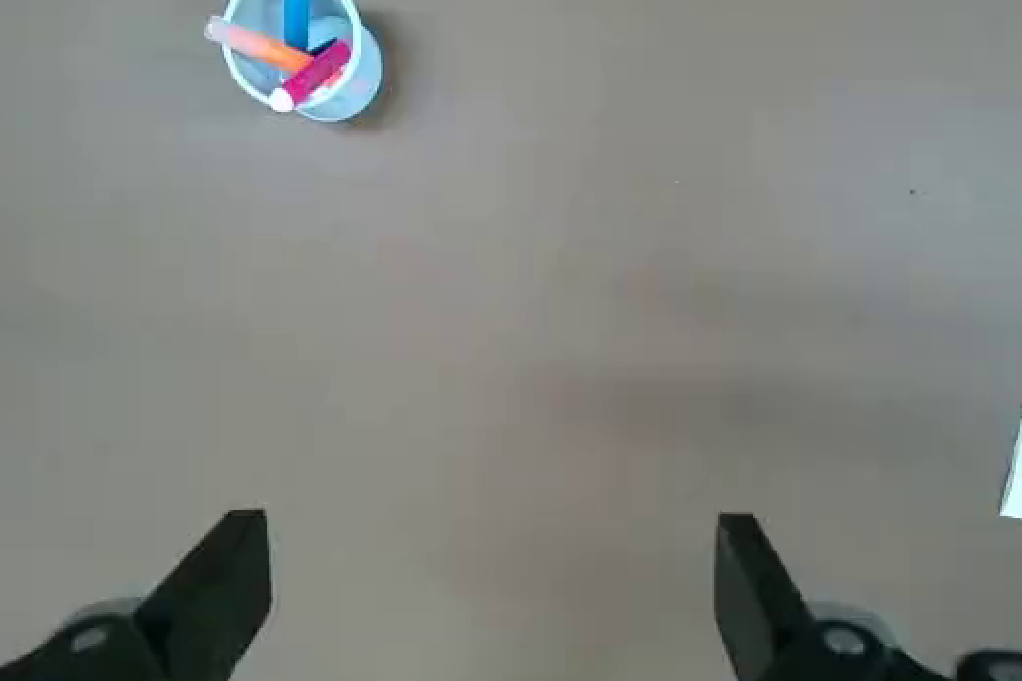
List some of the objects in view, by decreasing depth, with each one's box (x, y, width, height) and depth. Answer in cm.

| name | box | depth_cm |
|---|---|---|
| pink marker | [269, 39, 82, 73] | 52.6 |
| orange marker | [204, 16, 108, 59] | 48.1 |

